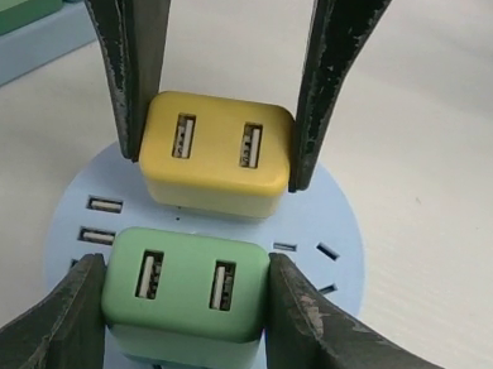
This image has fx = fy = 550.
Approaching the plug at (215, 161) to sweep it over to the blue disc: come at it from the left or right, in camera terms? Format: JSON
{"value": "left"}
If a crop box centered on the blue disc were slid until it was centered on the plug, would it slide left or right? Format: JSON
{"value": "left"}
